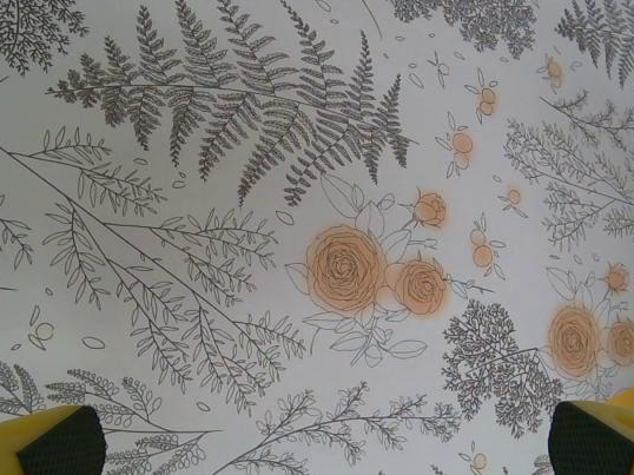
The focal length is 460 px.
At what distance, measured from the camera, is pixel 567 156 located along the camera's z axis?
0.279 m

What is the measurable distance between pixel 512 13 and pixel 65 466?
313 mm

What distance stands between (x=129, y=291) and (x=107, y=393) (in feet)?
0.123

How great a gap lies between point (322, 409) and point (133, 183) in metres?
0.121

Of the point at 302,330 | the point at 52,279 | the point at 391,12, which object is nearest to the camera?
the point at 52,279

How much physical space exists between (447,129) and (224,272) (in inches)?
5.58

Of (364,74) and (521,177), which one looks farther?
(521,177)

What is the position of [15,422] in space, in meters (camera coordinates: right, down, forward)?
(-0.055, 0.034, 0.081)

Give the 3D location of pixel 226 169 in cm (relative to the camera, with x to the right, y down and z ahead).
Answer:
(-3.8, -2.9, 19.6)

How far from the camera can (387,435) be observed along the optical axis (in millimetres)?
203

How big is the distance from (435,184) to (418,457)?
133 mm

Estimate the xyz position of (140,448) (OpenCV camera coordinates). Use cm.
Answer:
(-6.5, 7.8, 16.5)

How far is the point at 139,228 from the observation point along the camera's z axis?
0.179 m

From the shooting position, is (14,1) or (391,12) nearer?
(14,1)

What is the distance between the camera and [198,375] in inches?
6.99

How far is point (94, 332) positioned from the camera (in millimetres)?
166

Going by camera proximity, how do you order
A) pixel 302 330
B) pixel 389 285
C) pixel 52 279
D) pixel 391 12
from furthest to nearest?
pixel 391 12 → pixel 389 285 → pixel 302 330 → pixel 52 279

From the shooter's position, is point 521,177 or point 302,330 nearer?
point 302,330

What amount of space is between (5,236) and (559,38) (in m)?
0.322

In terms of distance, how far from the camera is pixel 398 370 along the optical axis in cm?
21.1

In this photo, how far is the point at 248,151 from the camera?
0.661 ft

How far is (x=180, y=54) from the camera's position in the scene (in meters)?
0.197

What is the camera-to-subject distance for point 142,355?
0.561 ft
